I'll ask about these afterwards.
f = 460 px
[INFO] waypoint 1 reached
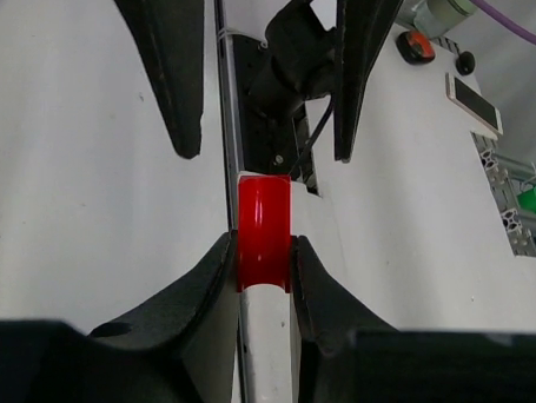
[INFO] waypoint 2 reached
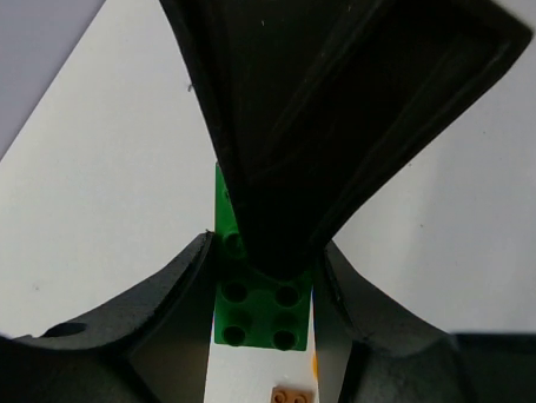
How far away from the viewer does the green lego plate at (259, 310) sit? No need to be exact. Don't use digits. Fifteen centimetres
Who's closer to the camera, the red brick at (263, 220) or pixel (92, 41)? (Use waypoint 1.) The red brick at (263, 220)
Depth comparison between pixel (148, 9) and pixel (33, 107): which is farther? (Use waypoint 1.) Pixel (33, 107)
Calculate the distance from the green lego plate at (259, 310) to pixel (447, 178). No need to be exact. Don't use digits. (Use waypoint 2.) Thirty-one centimetres
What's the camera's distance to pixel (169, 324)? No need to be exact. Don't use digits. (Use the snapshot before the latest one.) Eight centimetres
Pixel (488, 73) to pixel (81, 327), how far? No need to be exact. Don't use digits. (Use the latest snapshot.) Eight centimetres
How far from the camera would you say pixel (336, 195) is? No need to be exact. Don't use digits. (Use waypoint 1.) Fifty-eight centimetres
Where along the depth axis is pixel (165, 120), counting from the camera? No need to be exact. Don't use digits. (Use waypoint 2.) Fifty-one centimetres
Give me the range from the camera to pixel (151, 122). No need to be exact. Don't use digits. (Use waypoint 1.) Forty-seven centimetres
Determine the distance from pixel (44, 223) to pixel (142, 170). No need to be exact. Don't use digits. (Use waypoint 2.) Twelve centimetres
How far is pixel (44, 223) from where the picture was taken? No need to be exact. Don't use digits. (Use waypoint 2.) Fifty centimetres
